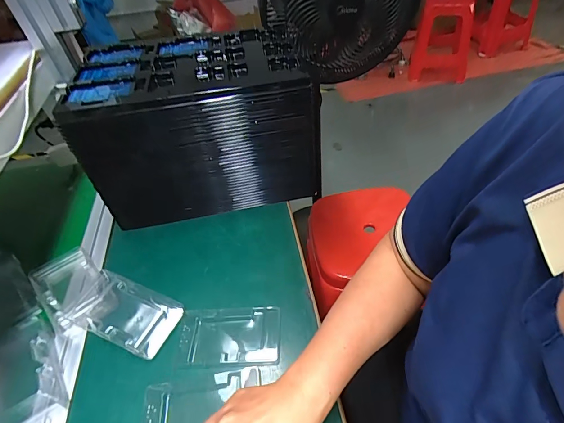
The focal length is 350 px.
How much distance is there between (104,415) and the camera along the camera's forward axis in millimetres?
407

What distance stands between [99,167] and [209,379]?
32.9 centimetres

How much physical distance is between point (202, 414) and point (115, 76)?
1.525 feet

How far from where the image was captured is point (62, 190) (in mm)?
791

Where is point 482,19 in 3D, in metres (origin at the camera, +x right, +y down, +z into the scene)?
(1.366, -1.312, 2.270)

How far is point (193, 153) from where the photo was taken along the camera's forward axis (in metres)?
0.534

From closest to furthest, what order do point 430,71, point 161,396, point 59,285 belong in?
point 161,396 < point 59,285 < point 430,71

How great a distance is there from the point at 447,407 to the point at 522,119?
8.23 inches

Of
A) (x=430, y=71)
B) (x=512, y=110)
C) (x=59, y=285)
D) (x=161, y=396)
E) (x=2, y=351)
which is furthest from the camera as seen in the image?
(x=430, y=71)

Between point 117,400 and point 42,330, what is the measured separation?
0.144m

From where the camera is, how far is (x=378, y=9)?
2.369ft

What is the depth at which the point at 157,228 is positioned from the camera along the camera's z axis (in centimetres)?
60.6

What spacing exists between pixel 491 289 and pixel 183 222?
49.4 cm

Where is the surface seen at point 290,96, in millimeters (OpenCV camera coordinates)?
(12, -157, 478)

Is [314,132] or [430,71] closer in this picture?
[314,132]

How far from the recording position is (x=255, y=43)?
0.637 m

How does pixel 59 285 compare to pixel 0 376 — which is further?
pixel 59 285

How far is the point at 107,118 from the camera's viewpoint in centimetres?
47.4

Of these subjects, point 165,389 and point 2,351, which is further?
point 2,351

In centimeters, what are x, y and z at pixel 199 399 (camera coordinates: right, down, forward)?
(-9.2, 21.3, 40.4)

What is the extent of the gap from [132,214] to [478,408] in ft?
1.746

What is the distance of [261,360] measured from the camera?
0.423 m

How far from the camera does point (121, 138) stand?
1.642ft
